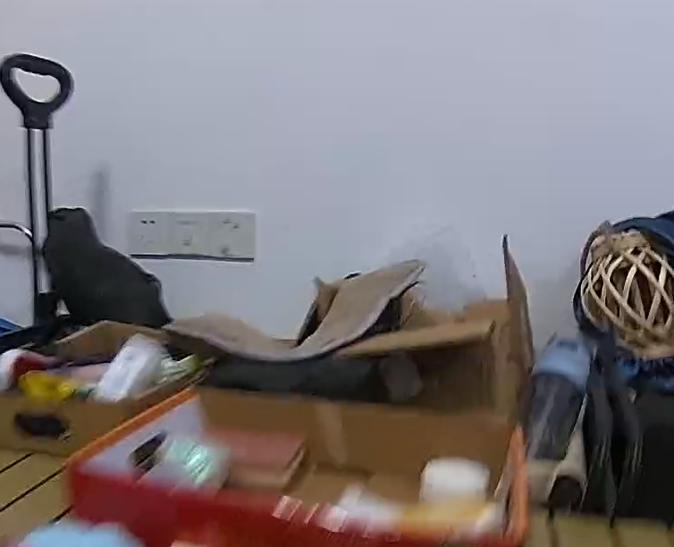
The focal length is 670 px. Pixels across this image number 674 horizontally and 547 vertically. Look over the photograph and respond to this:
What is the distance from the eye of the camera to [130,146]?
1242 millimetres

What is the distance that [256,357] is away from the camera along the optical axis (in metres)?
0.735

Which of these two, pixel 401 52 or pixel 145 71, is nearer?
pixel 401 52

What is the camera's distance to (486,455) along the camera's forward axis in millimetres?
589

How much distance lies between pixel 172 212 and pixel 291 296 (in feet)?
0.918

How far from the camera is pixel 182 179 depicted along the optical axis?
1228 millimetres

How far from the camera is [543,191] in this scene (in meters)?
1.093

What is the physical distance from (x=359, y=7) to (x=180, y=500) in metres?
0.967

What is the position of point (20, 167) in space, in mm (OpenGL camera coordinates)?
(-656, 254, -1293)

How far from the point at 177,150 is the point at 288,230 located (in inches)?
10.42

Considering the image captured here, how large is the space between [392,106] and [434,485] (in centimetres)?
75.3

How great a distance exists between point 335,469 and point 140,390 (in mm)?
211

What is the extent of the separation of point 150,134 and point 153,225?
7.05 inches

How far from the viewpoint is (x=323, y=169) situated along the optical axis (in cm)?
117.1

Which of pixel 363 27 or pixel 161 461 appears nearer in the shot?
pixel 161 461

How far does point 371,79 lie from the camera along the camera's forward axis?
44.87 inches

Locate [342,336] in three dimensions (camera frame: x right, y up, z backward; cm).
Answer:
(0.7, -7.2, -75.9)

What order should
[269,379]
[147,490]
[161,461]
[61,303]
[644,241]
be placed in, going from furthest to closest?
[61,303] > [644,241] > [269,379] > [161,461] > [147,490]

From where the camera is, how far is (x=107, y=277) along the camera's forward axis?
3.378 ft

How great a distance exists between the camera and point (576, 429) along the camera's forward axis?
701mm

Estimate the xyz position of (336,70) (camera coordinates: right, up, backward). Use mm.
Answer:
(3, 366, -1151)

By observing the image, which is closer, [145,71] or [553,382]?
[553,382]

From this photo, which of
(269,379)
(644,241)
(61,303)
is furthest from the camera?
(61,303)
